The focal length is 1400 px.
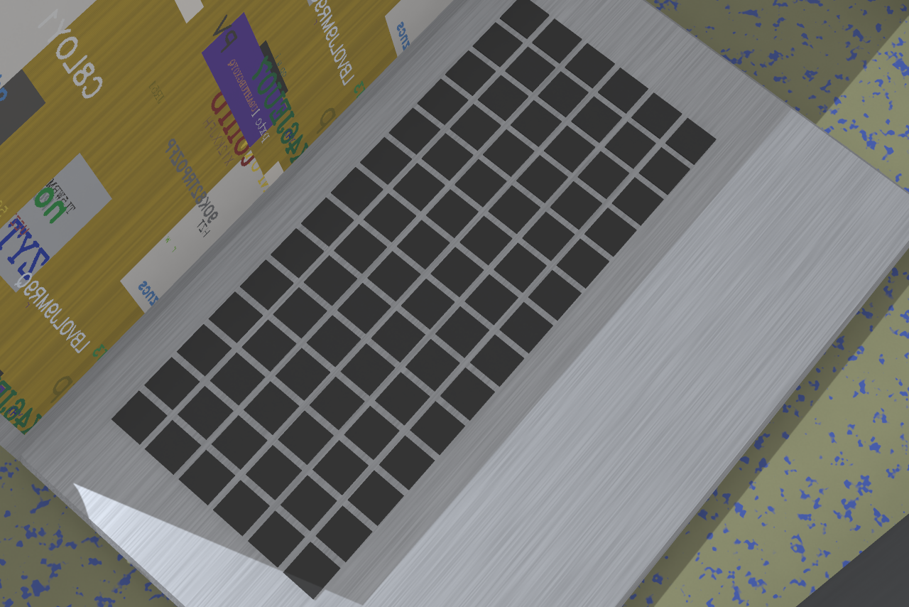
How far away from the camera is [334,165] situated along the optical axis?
611mm

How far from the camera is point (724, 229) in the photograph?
0.60 m

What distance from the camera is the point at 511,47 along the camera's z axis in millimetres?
630

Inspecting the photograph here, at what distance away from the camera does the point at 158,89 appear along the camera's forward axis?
1.672ft

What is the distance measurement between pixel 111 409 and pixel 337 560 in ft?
0.37

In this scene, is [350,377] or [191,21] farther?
[350,377]

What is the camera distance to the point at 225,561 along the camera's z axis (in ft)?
1.82

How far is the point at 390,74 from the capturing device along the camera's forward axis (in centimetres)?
62.3

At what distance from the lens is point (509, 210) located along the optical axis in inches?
23.78

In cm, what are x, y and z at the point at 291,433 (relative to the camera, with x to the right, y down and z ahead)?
(-6.6, 5.3, 57.0)

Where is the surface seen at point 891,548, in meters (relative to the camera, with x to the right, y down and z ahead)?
(0.151, 0.084, 0.483)

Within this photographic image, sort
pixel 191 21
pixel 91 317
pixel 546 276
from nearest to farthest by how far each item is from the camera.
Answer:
pixel 191 21
pixel 91 317
pixel 546 276

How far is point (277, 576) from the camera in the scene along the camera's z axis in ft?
1.81

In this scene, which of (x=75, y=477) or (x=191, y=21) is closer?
(x=191, y=21)

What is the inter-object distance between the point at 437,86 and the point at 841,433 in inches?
9.05

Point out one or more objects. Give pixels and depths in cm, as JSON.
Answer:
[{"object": "laptop", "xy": [406, 288], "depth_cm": 59.2}]

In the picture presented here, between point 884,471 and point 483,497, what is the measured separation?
16.8 cm

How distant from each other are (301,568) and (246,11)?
8.50 inches
